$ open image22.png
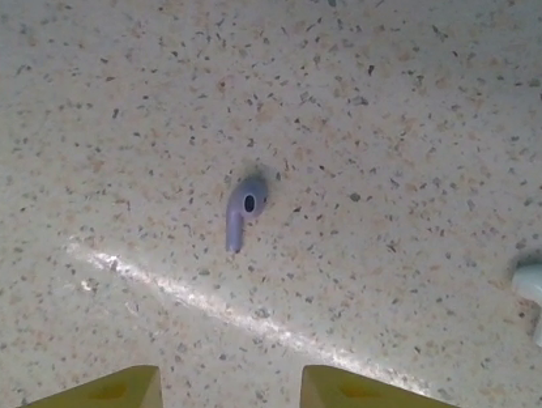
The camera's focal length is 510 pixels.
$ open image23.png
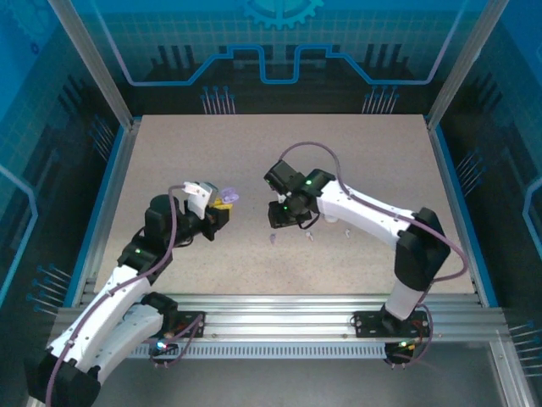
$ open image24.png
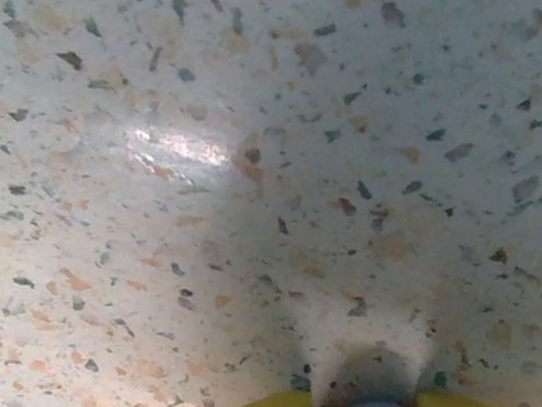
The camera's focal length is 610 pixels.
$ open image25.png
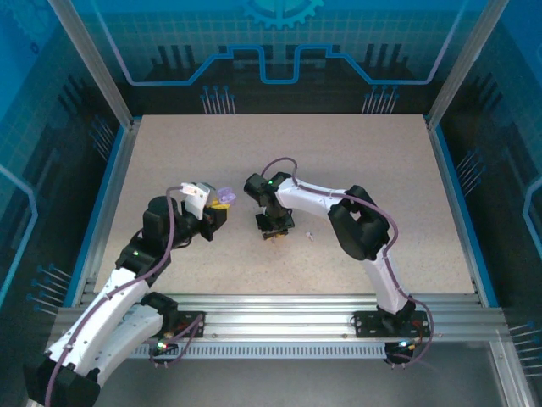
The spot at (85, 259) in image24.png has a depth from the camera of 8.9 centimetres.
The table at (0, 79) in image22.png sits 21.5 centimetres from the camera.
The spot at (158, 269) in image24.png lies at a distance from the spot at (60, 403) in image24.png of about 3.7 centimetres.
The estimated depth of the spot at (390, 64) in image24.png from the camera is 6.4 centimetres.
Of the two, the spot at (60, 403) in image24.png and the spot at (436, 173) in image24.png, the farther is the spot at (60, 403) in image24.png.
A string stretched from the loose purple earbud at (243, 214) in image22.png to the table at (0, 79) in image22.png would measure 12.5 centimetres.
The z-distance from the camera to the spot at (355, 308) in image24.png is 8.2 centimetres.
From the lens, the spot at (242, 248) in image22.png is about 21.5 centimetres away.
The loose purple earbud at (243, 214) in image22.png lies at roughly 19.8 centimetres from the camera.
